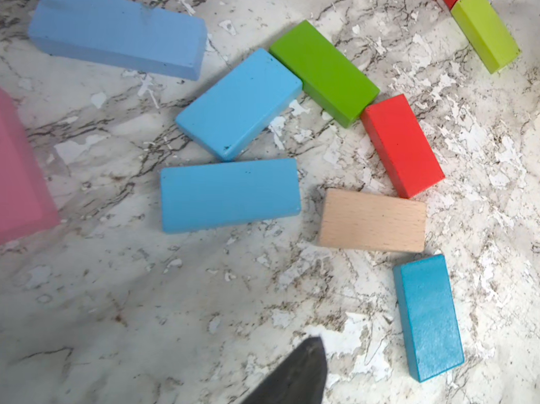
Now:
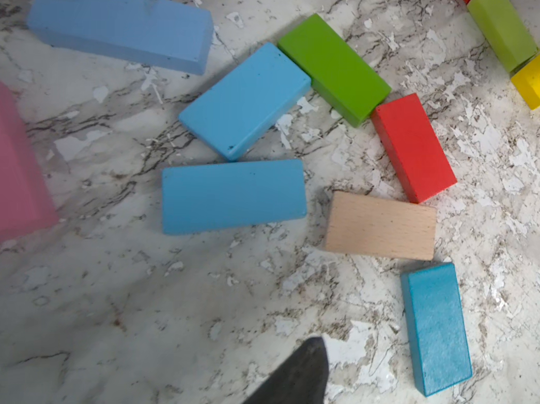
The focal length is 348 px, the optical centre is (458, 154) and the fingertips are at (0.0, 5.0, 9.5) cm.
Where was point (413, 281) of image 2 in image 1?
[405, 273]
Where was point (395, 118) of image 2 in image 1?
[384, 119]
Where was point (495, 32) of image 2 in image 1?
[478, 35]
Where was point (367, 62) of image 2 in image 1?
[356, 66]
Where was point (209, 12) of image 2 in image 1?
[202, 21]
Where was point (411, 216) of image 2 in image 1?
[402, 210]
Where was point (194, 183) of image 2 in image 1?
[191, 183]
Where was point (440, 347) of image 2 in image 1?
[433, 335]
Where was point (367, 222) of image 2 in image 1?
[359, 216]
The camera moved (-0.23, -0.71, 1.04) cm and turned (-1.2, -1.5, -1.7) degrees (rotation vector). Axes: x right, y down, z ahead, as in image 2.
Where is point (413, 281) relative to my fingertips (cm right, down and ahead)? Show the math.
In image 1: (405, 273)
Lens distortion: small
Corrected for the turn = (405, 273) rotated by (1.2, 1.5, 1.7) degrees = (411, 263)
Parallax in y = 263 - 281 = -18 px
Pixels from centre = 263 - 154 = 109 px
Depth = (focal length * move down - pixels from centre * move ahead) / parallax = (348 * (-0.71) - 109 * 1.04) / (-18) = (-247.08 - 113.36) / (-18) = -360.44 / (-18) = 20.0 cm
Right of the camera ≈ -2.6 cm
Down from the camera ≈ 6.9 cm
From the fingertips = (right, down, depth) - fingertips = (-2.6, 6.9, 20.0) - (0.0, 5.0, 9.5) = (-2.6, 1.9, 10.5) cm
Between the fingers? no
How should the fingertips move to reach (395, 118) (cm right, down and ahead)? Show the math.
In image 1: (384, 119)
Lens distortion: small
Corrected for the turn = (384, 119) rotated by (1.2, 1.5, 1.7) degrees = (394, 110)
Parallax in y = 110 - 118 = -8 px, too small to triangulate
Estimated depth ≈ 21.0 cm
Right of the camera ≈ -3.8 cm
Down from the camera ≈ -2.0 cm
From the fingertips = (right, down, depth) - fingertips = (-3.8, -2.0, 21.0) - (0.0, 5.0, 9.5) = (-3.8, -7.0, 11.5) cm
Between the fingers? no
